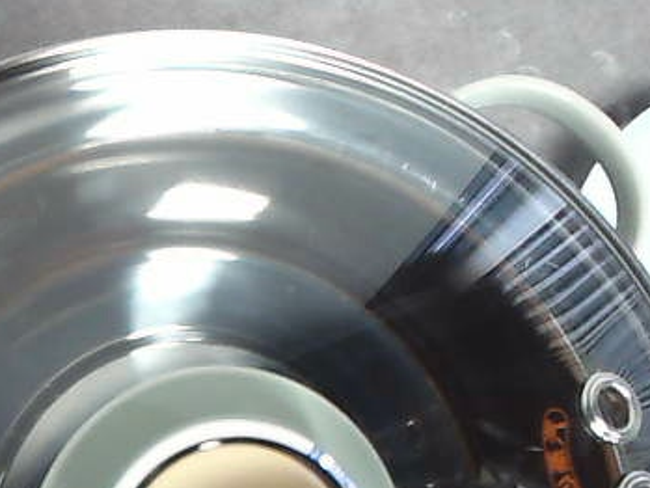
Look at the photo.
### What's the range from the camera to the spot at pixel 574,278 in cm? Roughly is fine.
Around 20 cm.

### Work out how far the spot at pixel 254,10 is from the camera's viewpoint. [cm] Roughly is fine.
Depth: 37 cm.

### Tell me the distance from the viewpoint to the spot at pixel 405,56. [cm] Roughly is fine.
The camera is 38 cm from the spot at pixel 405,56.

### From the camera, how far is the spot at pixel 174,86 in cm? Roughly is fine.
19 cm or so.

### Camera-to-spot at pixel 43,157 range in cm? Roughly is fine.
I'd say 18 cm.

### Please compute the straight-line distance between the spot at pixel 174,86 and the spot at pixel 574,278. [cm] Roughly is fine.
Around 10 cm, point to point.

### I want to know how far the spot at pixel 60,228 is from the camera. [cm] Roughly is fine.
I'd say 19 cm.

